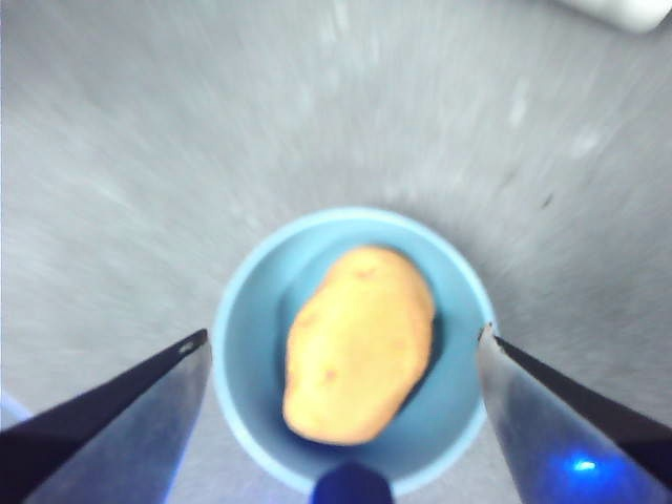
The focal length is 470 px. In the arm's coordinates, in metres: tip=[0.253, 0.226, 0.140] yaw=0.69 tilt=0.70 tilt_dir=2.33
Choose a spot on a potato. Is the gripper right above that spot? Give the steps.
Potato: at (360, 335)
Where the gripper would land: (352, 365)
Offset right in the picture ≈ 0.003 m
Offset up in the picture ≈ 0.012 m
Picture right, in the arm's axes = (cos(yaw), sin(yaw)) = (cos(0.69), sin(0.69)) = (0.771, 0.637)
Picture up, in the arm's axes = (-sin(yaw), cos(yaw)) = (-0.637, 0.771)
Move = offset right * picture right + offset up * picture up = 0.003 * (0.771, 0.637) + 0.012 * (-0.637, 0.771) = (-0.005, 0.011) m
Target = tip + move = (0.253, 0.226) + (-0.005, 0.011) = (0.248, 0.237) m
Length of the move = sqrt((-0.005)^2 + 0.011^2) = 0.012 m
Lined up (within 0.02 m)? 0.012 < 0.02, so yes
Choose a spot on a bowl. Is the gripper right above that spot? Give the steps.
Bowl: at (437, 422)
Where the gripper would land: (352, 365)
Offset right in the picture ≈ 0.037 m
Offset up in the picture ≈ -0.023 m
Picture right, in the arm's axes = (cos(yaw), sin(yaw)) = (cos(0.69), sin(0.69)) = (0.771, 0.637)
Picture up, in the arm's axes = (-sin(yaw), cos(yaw)) = (-0.637, 0.771)
Move = offset right * picture right + offset up * picture up = 0.037 * (0.771, 0.637) + (-0.023) * (-0.637, 0.771) = (0.043, 0.006) m
Target = tip + move = (0.253, 0.226) + (0.043, 0.006) = (0.296, 0.232) m
Length of the move = sqrt(0.043^2 + 0.006^2) = 0.043 m
Lined up (within 0.02 m)? 0.043 >= 0.02, so no
